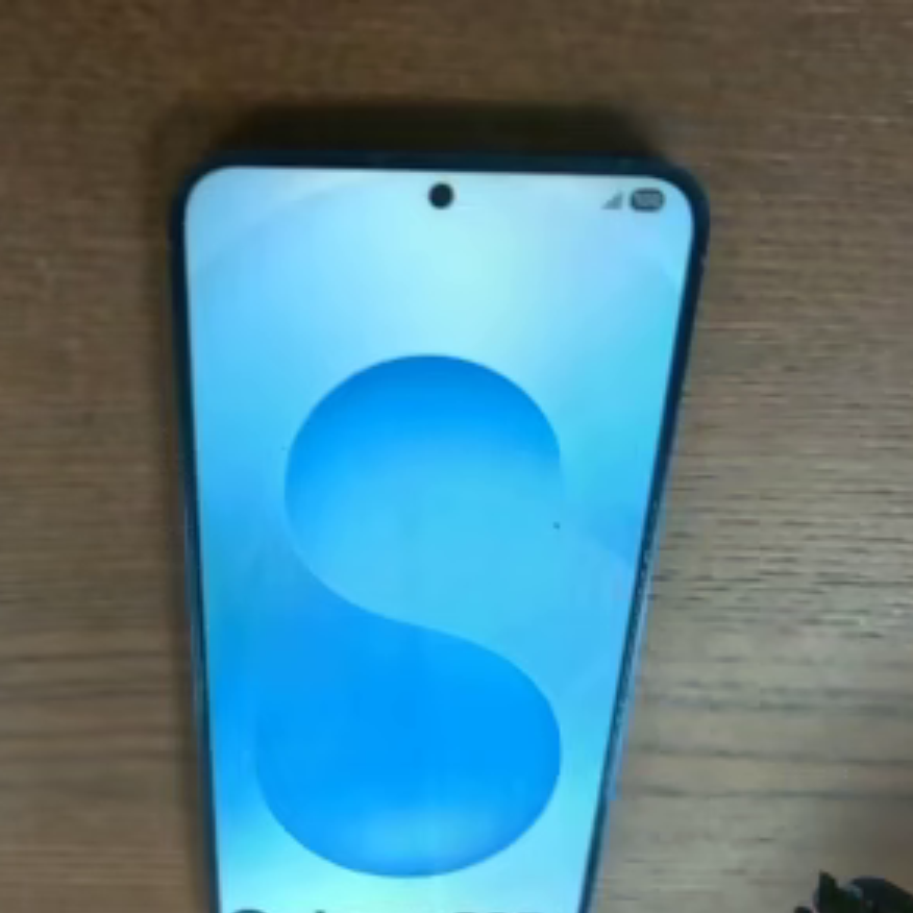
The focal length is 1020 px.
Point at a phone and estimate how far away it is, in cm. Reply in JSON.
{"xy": [439, 301], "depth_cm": 14.7}
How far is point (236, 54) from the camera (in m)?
0.139
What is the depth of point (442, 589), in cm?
16.7
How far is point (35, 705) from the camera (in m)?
0.187
